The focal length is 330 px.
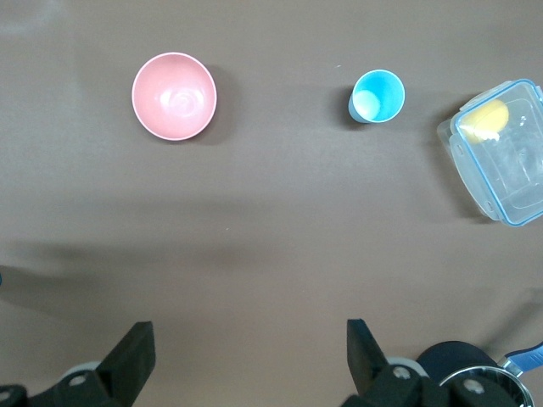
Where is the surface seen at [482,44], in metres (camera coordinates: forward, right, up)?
(0.540, 0.347, 0.267)

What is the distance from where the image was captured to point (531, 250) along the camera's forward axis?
1.897 feet

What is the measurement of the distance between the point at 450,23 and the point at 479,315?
512 mm

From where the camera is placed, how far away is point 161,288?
1.988ft

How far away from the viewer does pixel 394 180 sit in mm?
571

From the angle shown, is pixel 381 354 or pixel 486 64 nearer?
pixel 381 354

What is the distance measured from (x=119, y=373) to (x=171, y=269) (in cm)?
50.6

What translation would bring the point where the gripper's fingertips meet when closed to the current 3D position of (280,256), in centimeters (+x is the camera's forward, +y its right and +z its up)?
(42.8, 2.3, -3.3)

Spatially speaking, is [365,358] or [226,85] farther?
[226,85]

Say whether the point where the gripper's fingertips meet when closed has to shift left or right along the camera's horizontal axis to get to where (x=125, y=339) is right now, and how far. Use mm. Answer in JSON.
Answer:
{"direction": "left", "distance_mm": 48}

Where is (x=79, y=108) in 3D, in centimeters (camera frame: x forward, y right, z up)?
(57.1, -34.1, 16.8)

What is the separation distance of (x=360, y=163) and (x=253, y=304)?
32.0cm

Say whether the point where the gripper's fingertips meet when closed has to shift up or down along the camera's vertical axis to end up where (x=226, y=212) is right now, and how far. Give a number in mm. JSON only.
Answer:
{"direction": "up", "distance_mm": 46}

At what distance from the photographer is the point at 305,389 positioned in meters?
0.622

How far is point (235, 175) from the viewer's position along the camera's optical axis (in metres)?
0.577

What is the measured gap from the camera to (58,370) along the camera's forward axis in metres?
0.632

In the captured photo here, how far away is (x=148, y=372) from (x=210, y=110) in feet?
1.484

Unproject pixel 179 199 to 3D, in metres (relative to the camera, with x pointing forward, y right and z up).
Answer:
(0.585, -0.168, 0.009)

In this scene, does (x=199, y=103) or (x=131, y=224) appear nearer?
(x=199, y=103)

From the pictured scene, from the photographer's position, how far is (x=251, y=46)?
0.551 m

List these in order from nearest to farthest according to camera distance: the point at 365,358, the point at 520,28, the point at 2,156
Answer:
the point at 365,358 < the point at 520,28 < the point at 2,156

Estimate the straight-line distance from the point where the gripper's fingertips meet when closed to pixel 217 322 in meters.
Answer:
0.484

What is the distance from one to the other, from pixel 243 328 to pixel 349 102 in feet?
1.457

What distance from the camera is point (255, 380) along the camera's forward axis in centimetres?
62.3

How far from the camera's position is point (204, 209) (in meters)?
0.586

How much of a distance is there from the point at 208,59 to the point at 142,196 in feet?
0.868

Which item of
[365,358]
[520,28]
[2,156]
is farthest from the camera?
[2,156]
